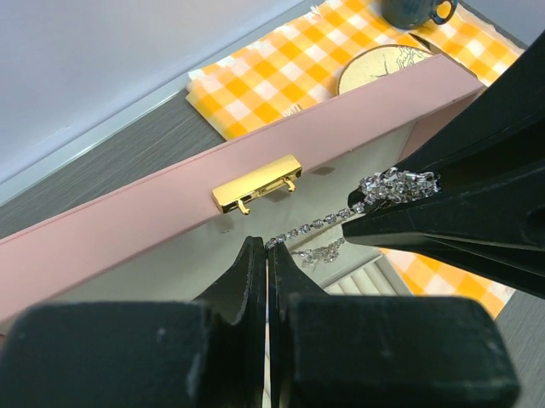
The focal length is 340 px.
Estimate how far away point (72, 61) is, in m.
0.335
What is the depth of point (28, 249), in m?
0.104
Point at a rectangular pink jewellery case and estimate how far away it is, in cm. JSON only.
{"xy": [66, 250], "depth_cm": 10.4}
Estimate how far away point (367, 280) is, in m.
0.289
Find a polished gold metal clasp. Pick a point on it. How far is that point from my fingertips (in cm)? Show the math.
Where the fingertips would meet: at (265, 246), depth ≈ 14.9 cm
Polished gold metal clasp: at (232, 195), depth ≈ 11.0 cm
Ahead = object depth - fingertip depth = 11.0 - 14.9 = -3.9 cm
Right of the fingertips ≈ -1.0 cm
Down from the fingertips ≈ -2.1 cm
Straight-line distance = √(ahead² + right² + down²) = √((-3.9)² + (-1.0)² + (-2.1)²) = 4.5 cm
